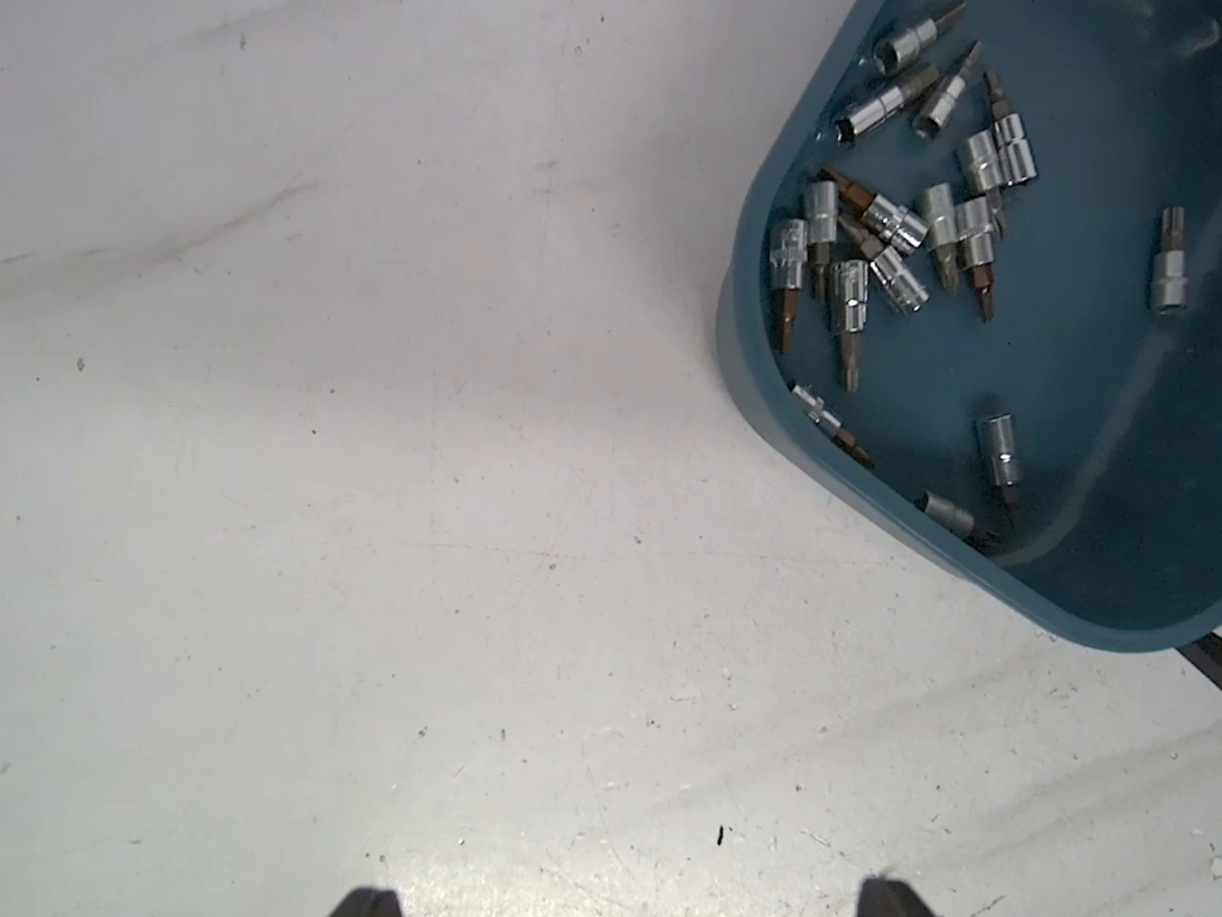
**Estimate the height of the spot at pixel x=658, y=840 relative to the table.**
0.0 centimeters

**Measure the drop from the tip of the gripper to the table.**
13.8 centimeters

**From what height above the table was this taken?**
23.2 centimeters

